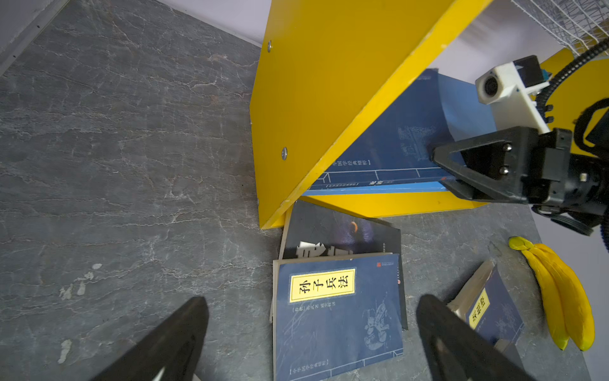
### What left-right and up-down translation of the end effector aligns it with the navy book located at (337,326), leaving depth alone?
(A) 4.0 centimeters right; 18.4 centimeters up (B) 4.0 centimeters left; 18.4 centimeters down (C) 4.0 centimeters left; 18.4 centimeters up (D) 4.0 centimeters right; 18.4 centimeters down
(D)

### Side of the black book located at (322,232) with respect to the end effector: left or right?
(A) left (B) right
(B)

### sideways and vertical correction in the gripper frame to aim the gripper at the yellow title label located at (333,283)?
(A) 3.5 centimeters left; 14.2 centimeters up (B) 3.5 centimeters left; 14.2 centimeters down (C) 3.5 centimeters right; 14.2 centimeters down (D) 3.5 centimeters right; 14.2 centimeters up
(C)

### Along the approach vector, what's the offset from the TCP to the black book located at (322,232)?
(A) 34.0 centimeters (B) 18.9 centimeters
(B)

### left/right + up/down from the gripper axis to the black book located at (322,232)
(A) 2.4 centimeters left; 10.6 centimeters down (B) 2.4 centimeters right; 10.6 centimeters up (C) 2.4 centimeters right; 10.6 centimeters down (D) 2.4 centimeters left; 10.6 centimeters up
(C)

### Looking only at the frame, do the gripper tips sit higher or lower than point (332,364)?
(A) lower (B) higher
(B)

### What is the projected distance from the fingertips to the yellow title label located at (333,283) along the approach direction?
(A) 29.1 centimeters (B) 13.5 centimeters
(B)

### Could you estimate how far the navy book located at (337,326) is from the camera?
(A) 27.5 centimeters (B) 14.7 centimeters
(A)

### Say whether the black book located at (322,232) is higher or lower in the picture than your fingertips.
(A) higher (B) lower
(A)

